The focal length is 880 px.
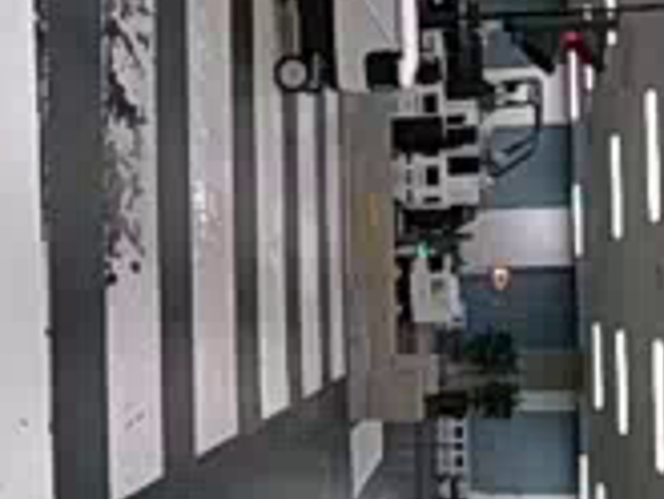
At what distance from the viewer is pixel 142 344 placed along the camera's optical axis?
2.680m

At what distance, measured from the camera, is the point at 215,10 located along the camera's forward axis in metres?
3.539

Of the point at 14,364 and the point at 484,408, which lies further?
the point at 484,408

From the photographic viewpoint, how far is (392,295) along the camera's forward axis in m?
8.187

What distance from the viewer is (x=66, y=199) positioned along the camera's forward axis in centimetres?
223.2

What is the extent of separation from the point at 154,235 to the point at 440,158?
676.0 cm

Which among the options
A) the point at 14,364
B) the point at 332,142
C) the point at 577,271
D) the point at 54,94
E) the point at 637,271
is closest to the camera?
the point at 14,364

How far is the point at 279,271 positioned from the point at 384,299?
11.487 ft

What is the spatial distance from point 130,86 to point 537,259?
1124.5 cm

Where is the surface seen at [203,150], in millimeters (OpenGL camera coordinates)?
(-496, 376, -3357)

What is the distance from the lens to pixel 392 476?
926.0 cm

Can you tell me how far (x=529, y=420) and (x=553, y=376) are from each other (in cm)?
77.3

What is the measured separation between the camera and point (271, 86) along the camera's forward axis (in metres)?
4.493

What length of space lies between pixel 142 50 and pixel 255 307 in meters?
1.537

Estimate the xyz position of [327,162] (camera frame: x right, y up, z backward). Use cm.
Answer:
(-3.3, 58.8, -602.4)

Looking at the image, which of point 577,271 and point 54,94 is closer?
point 54,94

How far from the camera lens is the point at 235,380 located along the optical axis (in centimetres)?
366.2

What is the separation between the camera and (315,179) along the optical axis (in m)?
5.566

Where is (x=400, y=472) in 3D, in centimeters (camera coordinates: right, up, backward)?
(79.6, -263.0, -1020.8)

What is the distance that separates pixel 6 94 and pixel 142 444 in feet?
7.365

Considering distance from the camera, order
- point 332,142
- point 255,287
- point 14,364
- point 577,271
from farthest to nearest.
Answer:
point 577,271 → point 332,142 → point 255,287 → point 14,364

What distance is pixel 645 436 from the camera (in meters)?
9.073
